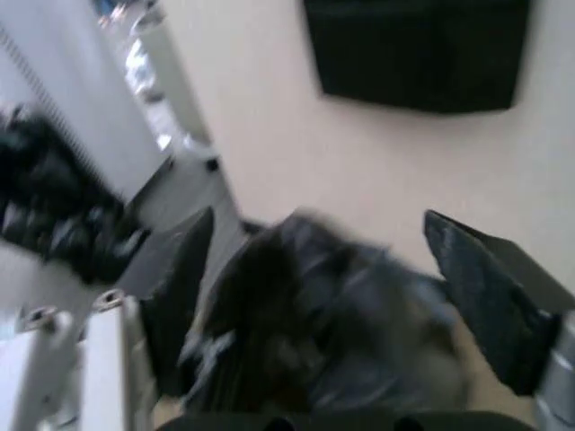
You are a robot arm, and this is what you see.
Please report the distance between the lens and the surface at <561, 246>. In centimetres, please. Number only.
47.2
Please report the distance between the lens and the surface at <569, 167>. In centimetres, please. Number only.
40.2
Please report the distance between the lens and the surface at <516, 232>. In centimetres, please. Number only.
50.5
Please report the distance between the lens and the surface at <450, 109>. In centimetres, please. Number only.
40.7
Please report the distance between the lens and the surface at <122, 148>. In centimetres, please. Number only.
119.9
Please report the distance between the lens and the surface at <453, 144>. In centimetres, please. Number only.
48.1
